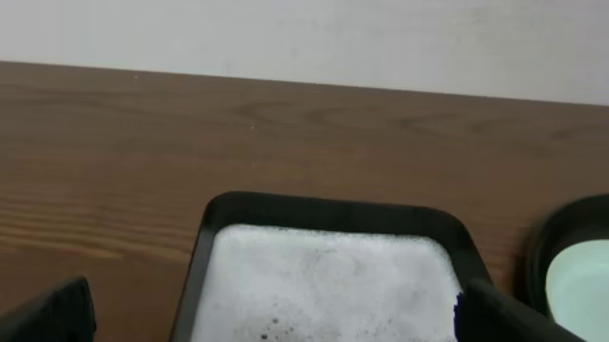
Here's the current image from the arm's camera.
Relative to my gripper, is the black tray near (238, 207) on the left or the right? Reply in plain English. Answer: That's left.
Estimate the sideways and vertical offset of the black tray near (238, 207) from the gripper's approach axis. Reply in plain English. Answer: Move 2.7 centimeters left and 11.0 centimeters down.
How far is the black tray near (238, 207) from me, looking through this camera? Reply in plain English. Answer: That's 32.3 centimeters.
